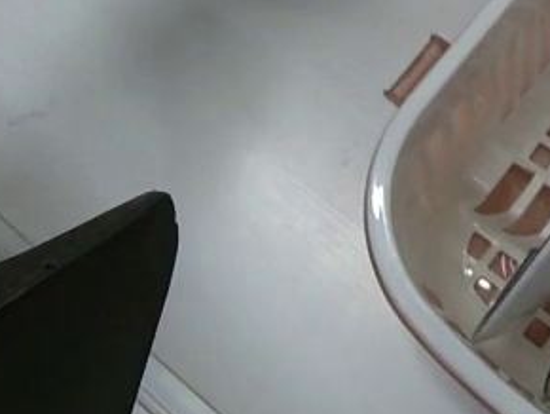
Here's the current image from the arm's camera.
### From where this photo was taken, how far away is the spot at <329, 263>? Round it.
I'd say 21 inches.

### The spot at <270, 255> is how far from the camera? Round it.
Around 21 inches.

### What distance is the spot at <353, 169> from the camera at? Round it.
21 inches or so.

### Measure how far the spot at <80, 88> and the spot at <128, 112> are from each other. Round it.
approx 2 inches

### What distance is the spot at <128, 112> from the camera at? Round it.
The spot at <128, 112> sits about 23 inches away.

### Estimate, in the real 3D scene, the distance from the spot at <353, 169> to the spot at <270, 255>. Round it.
That's roughly 3 inches.

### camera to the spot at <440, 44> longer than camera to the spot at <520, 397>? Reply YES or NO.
YES

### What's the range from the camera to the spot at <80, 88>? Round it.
Somewhere near 24 inches.

